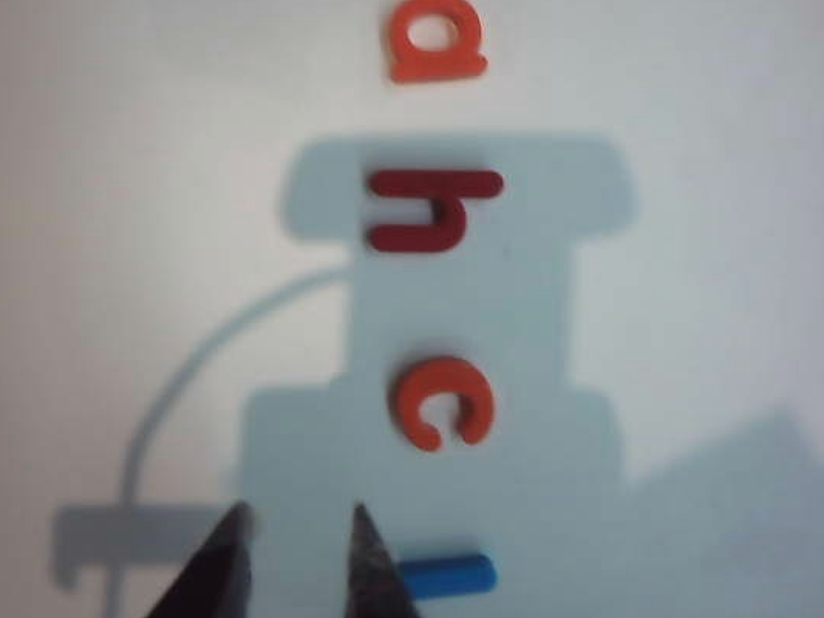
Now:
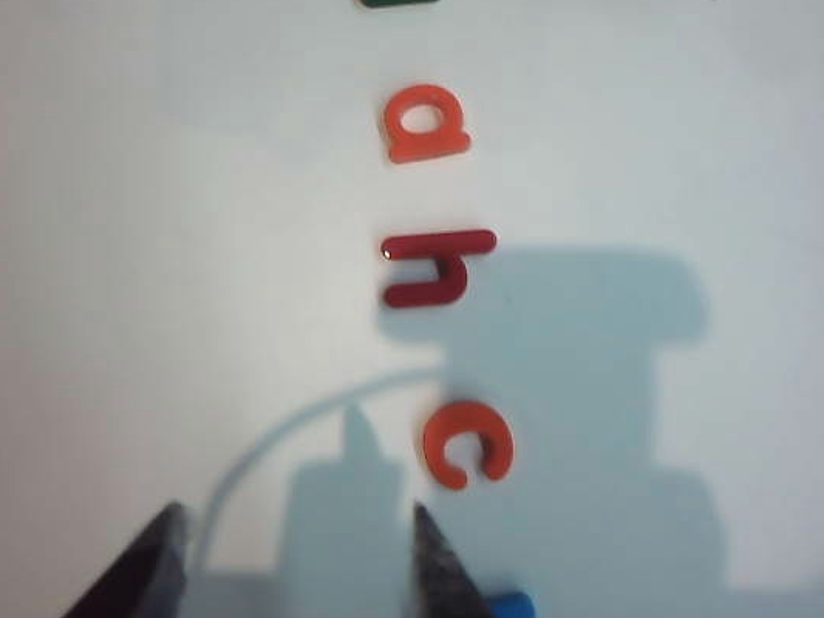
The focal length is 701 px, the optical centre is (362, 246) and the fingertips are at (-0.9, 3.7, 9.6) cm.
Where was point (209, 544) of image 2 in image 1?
[139, 472]
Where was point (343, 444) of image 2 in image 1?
[306, 379]
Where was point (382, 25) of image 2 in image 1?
out of view
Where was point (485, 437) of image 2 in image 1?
[464, 398]
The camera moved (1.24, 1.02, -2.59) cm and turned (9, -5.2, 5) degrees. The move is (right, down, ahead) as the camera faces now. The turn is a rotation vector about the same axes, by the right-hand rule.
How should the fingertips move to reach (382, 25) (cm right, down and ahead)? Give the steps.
In image 1: out of view, so can't triangulate
Estimated depth ≈ 20.9 cm
Right of the camera = (x - centre x) * depth / focal length = (382 - 362) * 20.9 / 701 = 0.6 cm
Down from the camera = (y - centre y) * depth / focal length = (25 - 246) * 20.9 / 701 = -6.6 cm
Offset = (right, down, depth) - fingertips = (0.6, -6.6, 20.9) - (-0.9, 3.7, 9.6) = (1.5, -10.3, 11.3) cm
Is that point where the fingertips would close? no
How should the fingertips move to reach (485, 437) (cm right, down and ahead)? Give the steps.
In image 1: (464, 398)
Lens distortion: small
With the camera's turn undone = (464, 398) rotated by (-9, 5.2, -5) degrees = (556, 509)
Parallax in y = 509 - 437 = 72 px
Pixels from centre = 509 - 246 = 263 px
Depth = (focal length * move down - pixels from centre * move ahead) / parallax = (701 * 1.02 - 263 * (-2.59)) / 72 = (715.02 - (-681.17)) / 72 = 1396.19 / 72 = 19.4 cm
Right of the camera = (x - centre x) * depth / focal length = (485 - 362) * 19.4 / 701 = 3.4 cm
Down from the camera = (y - centre y) * depth / focal length = (437 - 246) * 19.4 / 701 = 5.3 cm
Offset = (right, down, depth) - fingertips = (3.4, 5.3, 19.4) - (-0.9, 3.7, 9.6) = (4.3, 1.6, 9.8) cm
Is that point where the fingertips would close? no
